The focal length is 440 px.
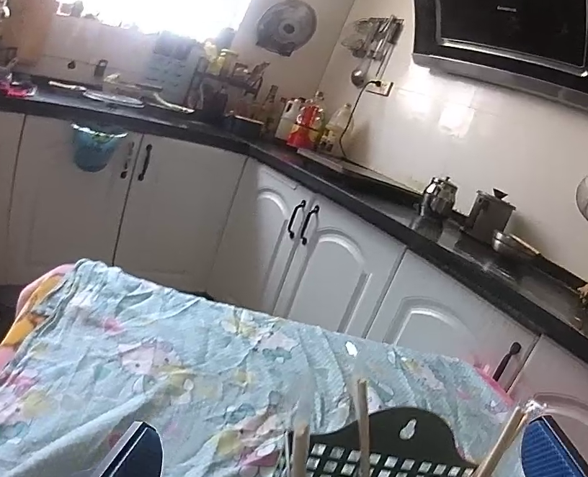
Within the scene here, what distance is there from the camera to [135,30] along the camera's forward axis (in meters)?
1.724

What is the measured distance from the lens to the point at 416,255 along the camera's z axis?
3.296 ft

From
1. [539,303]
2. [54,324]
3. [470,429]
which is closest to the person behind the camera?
[54,324]

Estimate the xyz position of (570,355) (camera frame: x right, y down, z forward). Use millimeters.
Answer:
(504, 199, 679)

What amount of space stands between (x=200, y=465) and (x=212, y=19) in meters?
2.017

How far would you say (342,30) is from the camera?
2.188 m

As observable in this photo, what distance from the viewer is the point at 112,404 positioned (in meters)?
0.404

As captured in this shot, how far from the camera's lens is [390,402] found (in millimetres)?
577

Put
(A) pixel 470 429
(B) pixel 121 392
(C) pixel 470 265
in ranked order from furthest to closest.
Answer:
(C) pixel 470 265, (A) pixel 470 429, (B) pixel 121 392

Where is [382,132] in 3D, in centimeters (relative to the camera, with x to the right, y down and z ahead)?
(38.1, -47.3, 189.8)

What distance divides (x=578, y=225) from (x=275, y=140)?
1246 millimetres

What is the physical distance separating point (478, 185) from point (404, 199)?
30.1 centimetres

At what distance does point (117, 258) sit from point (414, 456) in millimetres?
1431

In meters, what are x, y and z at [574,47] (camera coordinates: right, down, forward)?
(0.835, -0.634, 1.088)

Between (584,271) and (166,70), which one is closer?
(584,271)

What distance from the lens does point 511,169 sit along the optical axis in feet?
4.549

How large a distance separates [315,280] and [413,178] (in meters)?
0.710

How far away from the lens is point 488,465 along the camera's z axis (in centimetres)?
29.3

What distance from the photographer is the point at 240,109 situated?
77.87 inches

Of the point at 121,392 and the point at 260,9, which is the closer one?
the point at 121,392

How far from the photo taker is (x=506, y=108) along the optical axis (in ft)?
4.713

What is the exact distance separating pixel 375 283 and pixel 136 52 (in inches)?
57.56

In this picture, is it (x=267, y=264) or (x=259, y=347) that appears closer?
(x=259, y=347)
